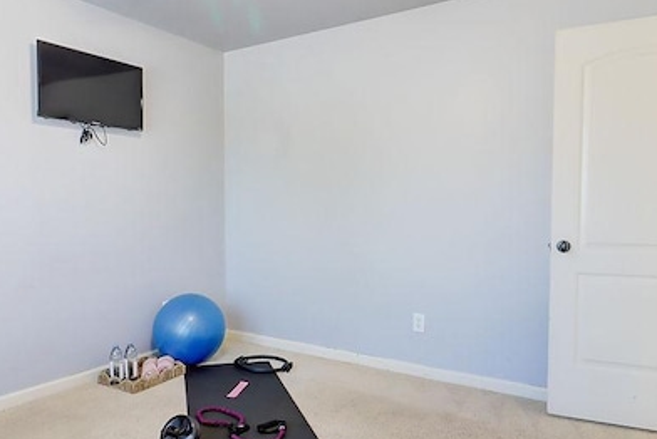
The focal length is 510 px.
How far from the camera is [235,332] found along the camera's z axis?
4322 mm

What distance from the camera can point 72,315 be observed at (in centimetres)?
312

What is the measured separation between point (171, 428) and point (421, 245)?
1.99 m

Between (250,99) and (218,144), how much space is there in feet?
1.52

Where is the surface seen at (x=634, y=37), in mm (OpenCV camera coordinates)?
(1490, -886, 2698)

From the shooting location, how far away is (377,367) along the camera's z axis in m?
3.65

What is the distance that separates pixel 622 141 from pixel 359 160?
161 centimetres

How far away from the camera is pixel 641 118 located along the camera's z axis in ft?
8.81

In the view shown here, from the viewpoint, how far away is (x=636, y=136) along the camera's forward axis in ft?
8.84

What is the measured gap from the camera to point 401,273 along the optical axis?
141 inches

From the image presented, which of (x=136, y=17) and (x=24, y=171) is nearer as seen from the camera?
(x=24, y=171)

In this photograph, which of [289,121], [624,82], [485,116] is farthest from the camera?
[289,121]

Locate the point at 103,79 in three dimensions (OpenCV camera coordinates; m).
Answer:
(-1.45, -0.90, 3.22)

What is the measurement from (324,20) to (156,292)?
7.54 ft

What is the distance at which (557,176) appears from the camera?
112 inches

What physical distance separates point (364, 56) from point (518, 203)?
57.8 inches

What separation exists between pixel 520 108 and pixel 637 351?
58.0 inches

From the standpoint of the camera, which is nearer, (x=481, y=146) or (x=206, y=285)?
(x=481, y=146)

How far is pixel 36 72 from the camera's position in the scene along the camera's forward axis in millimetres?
2901

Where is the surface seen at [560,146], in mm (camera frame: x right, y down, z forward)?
(1209, -377, 2828)

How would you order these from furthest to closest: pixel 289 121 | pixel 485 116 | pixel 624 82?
pixel 289 121
pixel 485 116
pixel 624 82

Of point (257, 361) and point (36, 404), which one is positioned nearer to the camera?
point (36, 404)

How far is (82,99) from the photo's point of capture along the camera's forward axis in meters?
3.09
